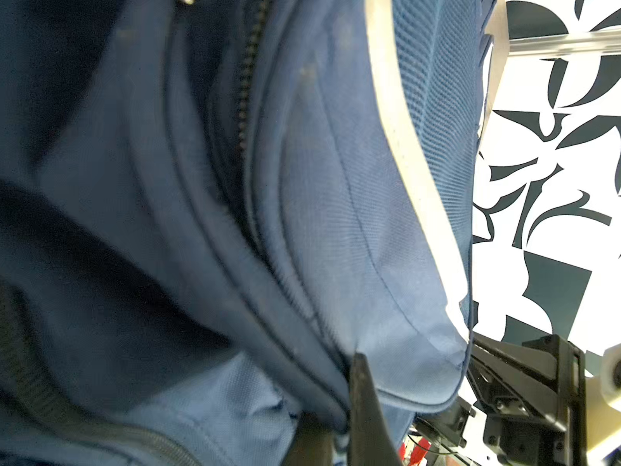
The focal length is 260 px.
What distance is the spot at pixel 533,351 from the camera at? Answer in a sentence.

Looking through the camera, the spot at pixel 533,351 is about 20.0 cm away.

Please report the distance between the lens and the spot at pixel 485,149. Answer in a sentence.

Judging by eye, the spot at pixel 485,149 is 68.6 cm from the camera.

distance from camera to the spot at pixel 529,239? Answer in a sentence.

The scene depth at the spot at pixel 529,239 is 62.1 cm.

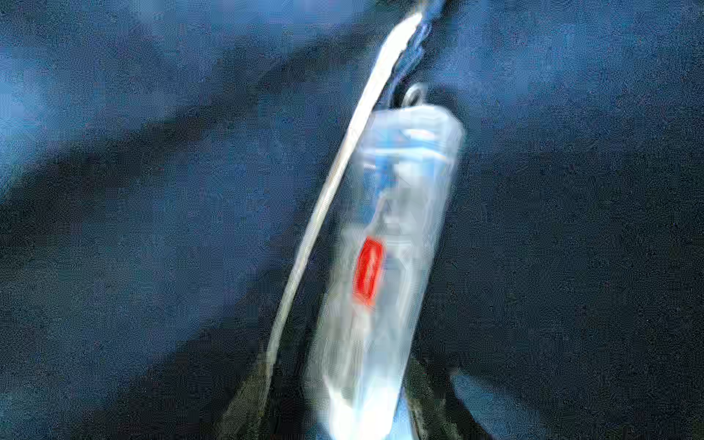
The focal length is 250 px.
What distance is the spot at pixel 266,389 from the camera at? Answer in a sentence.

Looking through the camera, the spot at pixel 266,389 is about 8.6 cm away.

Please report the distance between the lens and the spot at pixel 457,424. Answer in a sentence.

Judging by eye, the spot at pixel 457,424 is 6.4 cm from the camera.

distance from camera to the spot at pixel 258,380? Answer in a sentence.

The scene depth at the spot at pixel 258,380 is 7.9 cm.

